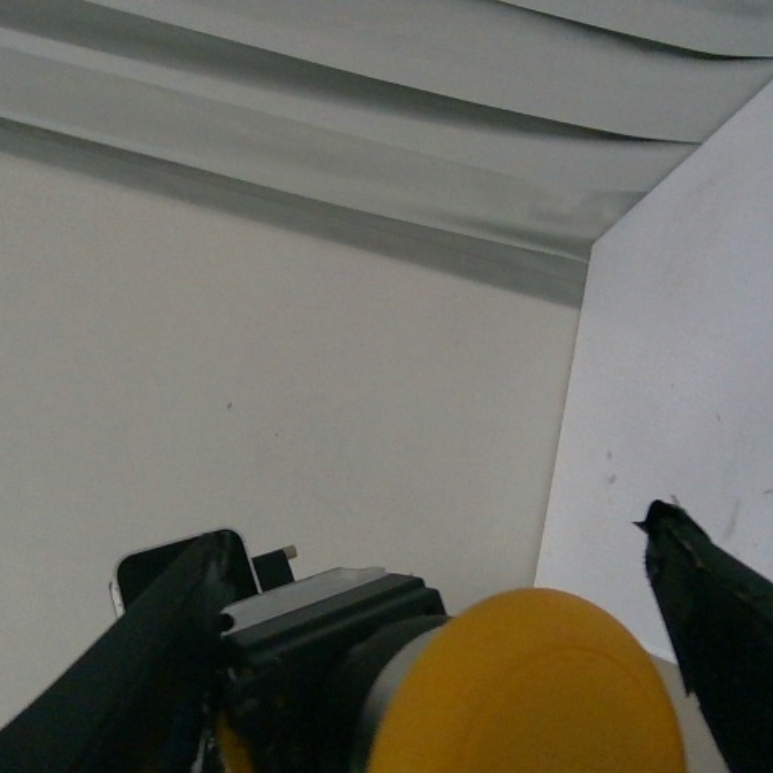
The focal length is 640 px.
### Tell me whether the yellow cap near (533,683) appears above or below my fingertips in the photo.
below

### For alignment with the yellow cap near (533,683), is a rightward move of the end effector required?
yes

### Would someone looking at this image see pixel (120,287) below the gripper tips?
no

